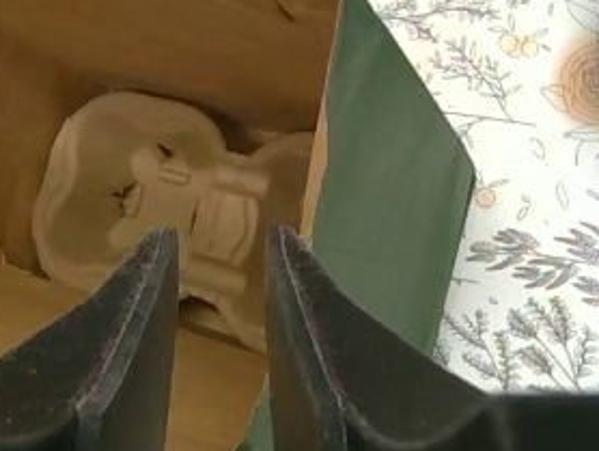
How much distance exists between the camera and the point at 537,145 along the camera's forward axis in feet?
1.35

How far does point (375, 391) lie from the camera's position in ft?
0.27

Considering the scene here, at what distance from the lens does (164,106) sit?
1.410 ft

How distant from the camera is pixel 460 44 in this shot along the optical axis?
0.43 meters

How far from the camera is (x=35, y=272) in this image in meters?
0.44

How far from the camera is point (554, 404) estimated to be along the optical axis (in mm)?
35

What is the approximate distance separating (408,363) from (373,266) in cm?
14.7

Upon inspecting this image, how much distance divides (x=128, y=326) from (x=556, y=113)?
34.8cm

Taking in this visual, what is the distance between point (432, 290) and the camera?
352mm

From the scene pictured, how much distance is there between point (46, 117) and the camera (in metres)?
0.43

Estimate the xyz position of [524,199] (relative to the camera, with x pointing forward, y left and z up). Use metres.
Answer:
(0.411, -0.106, 0.013)

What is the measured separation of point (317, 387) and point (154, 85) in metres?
0.35

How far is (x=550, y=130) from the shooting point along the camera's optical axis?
1.345ft

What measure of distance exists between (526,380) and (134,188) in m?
0.22

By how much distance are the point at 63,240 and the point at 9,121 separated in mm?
70

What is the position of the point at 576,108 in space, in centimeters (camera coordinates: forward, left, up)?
(40.7, -13.0, 5.6)

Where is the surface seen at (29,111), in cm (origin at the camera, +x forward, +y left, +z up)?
(41.2, 13.6, 5.7)

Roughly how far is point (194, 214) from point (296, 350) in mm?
333
